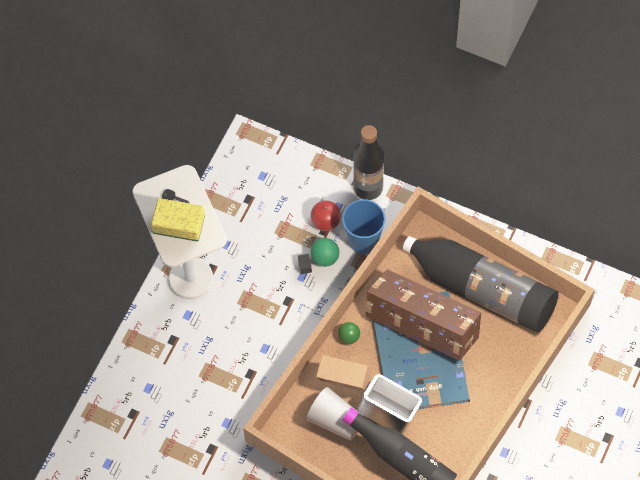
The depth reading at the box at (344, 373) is 3.7 m.
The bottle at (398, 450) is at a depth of 3.6 m.
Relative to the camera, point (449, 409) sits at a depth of 3.7 m.
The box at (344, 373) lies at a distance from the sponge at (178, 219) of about 0.4 m.
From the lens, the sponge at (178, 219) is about 3.5 m away.
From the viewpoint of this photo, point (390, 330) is 3.8 m away.
